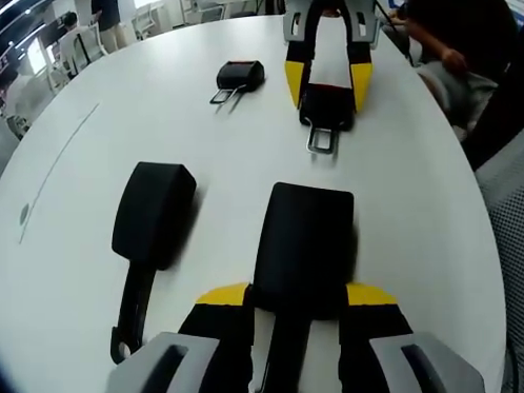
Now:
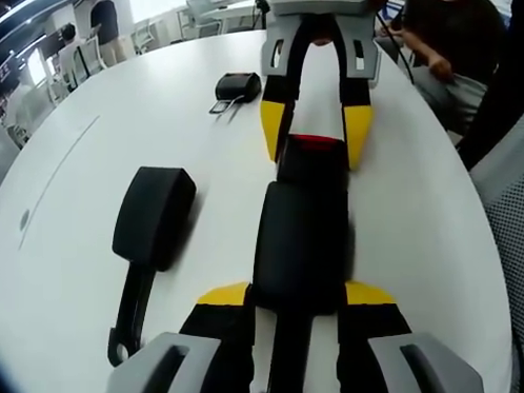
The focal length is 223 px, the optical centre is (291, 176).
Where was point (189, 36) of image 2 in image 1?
[192, 21]
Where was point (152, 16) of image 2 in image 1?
[153, 1]
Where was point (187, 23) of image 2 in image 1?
[190, 8]
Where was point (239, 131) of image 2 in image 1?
[241, 121]
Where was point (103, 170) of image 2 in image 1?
[102, 162]
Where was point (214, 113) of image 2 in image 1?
[215, 103]
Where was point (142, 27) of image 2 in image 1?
[143, 13]
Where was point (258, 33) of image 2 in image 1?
[261, 19]
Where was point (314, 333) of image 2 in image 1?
[312, 333]
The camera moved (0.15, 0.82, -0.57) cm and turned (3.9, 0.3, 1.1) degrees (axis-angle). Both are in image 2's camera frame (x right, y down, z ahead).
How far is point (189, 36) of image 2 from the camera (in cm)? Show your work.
Match in image 1: (192, 21)
Lens distortion: too large to triangulate
Depth by eye ≈ 350.8 cm
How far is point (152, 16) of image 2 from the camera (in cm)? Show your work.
Match in image 1: (153, 1)
Lens distortion: too large to triangulate
Depth by eye ≈ 303.0 cm
